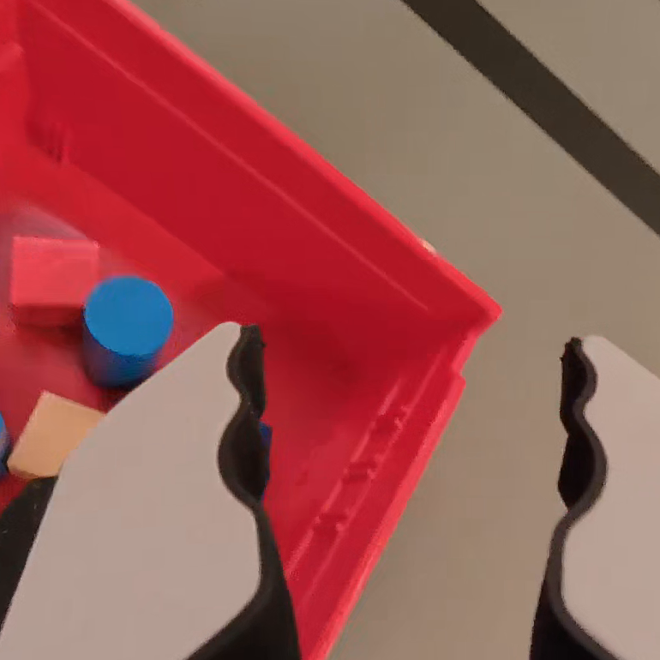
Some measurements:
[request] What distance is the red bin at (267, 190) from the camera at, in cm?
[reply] 27.7 centimetres
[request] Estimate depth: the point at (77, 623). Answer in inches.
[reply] 2.8 inches
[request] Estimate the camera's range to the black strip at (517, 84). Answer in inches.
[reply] 17.6 inches
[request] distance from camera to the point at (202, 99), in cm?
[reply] 25.9 centimetres
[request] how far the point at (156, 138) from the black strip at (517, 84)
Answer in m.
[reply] 0.261 metres
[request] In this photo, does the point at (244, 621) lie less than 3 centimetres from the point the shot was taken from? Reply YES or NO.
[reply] NO
